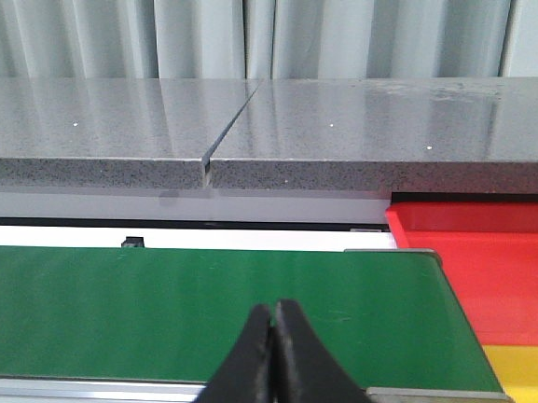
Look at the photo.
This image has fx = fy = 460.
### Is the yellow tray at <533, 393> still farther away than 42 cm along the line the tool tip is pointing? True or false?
false

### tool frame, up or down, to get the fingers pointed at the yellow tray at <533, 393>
down

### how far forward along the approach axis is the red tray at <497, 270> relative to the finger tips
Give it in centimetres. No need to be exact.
~34 cm

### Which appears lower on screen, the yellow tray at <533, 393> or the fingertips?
the yellow tray at <533, 393>

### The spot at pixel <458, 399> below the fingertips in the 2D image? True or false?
true

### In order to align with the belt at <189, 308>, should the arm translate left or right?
left

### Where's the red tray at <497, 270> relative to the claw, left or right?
right

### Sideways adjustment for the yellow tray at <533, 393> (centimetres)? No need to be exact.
right 19 cm

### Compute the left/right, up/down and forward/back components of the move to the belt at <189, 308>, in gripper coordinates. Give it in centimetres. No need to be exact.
left 6 cm, down 10 cm and forward 18 cm

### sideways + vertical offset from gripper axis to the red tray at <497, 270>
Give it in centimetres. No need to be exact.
right 23 cm and down 16 cm

